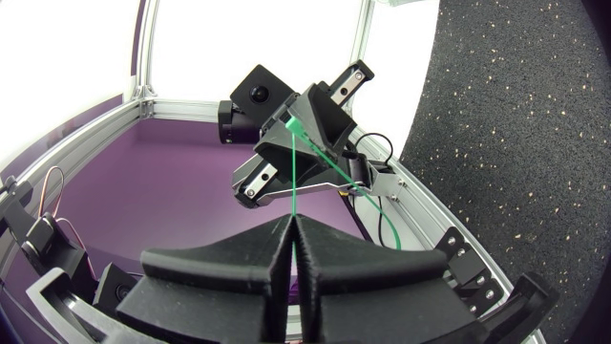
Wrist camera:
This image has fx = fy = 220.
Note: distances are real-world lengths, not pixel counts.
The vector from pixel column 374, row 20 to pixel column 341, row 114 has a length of 66.1cm.
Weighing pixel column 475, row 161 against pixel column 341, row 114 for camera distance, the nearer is pixel column 341, row 114.
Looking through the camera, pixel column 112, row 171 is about 171.1cm away.
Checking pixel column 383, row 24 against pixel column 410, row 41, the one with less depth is pixel column 410, row 41.
